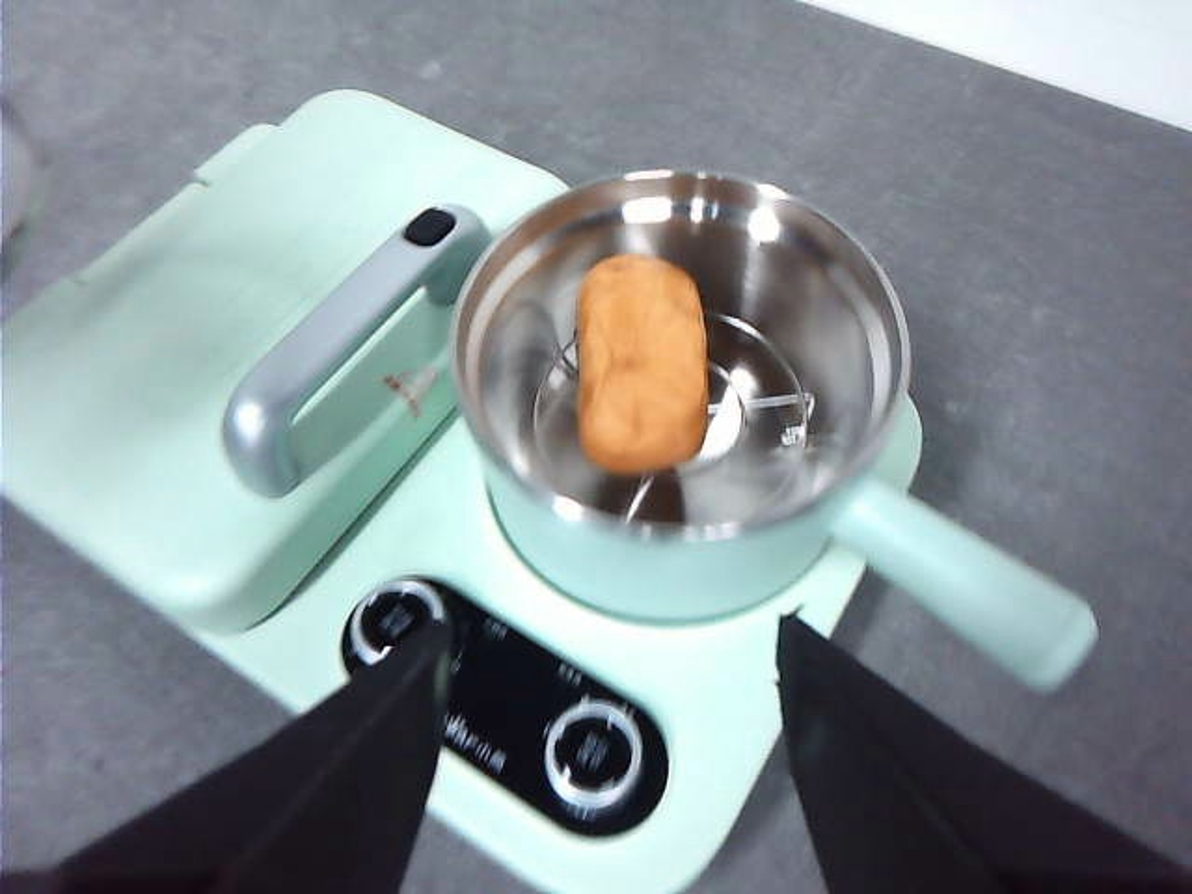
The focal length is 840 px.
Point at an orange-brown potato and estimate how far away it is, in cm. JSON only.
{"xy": [643, 339], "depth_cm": 29.4}
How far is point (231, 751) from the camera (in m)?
0.357
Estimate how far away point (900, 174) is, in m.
0.527
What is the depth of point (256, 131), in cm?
43.6
